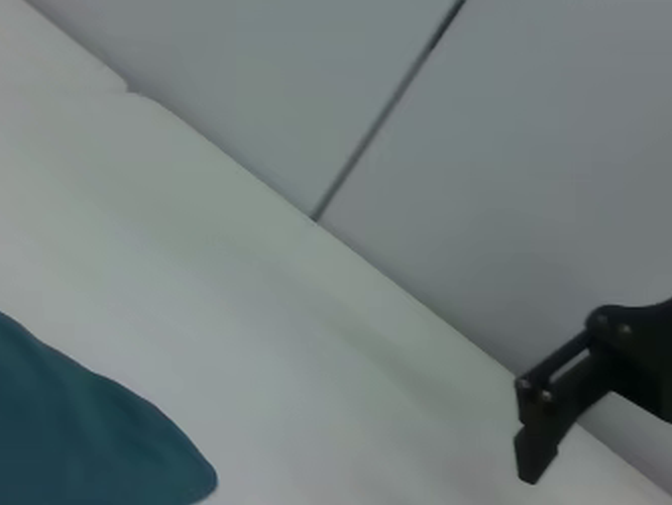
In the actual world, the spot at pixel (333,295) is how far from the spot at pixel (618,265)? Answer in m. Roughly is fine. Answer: About 0.20 m apart.
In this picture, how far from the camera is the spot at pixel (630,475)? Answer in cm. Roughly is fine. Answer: Looks like 85 cm.
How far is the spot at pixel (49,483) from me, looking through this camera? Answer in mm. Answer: Depth: 444 mm.
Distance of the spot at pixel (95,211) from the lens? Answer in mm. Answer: 699 mm or so.
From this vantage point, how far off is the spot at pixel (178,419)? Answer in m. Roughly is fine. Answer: Close to 0.54 m.
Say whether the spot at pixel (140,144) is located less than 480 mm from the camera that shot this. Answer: no
